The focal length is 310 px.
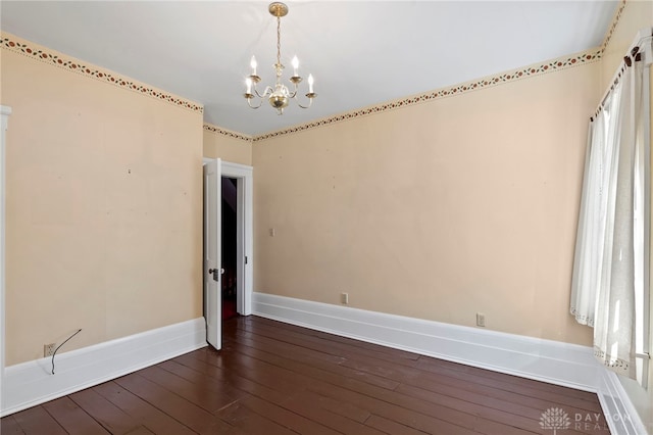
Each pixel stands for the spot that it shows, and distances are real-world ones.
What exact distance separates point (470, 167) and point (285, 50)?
2.10 m

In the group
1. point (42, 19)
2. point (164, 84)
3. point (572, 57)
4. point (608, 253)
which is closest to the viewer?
point (608, 253)

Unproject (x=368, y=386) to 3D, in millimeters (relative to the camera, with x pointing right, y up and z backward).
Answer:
(373, -1489, -2707)

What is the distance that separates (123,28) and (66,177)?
4.40ft

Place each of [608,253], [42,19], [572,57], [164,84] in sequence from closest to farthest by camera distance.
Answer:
[608,253]
[42,19]
[572,57]
[164,84]

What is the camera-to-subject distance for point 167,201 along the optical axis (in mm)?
3379

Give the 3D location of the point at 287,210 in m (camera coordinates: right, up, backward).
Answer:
(-0.59, 0.10, -4.58)

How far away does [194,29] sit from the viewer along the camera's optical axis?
7.47 ft

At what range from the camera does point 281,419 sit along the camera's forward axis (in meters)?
2.27

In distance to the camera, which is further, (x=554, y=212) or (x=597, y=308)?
(x=554, y=212)

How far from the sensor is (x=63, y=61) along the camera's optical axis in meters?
2.64

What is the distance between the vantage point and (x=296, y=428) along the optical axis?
7.09ft

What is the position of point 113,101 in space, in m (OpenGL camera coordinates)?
(-2.05, 1.11, -2.96)

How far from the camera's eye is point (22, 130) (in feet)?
7.93

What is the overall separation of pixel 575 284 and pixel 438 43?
2.30 m

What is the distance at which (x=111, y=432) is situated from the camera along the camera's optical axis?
2125 mm

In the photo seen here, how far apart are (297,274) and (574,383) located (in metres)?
3.18

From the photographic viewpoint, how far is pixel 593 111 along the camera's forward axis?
8.45ft

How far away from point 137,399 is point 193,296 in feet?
4.07

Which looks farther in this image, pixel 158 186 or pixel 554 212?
pixel 158 186

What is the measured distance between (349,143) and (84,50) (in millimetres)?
2747

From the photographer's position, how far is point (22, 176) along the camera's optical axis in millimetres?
2412

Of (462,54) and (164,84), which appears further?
(164,84)
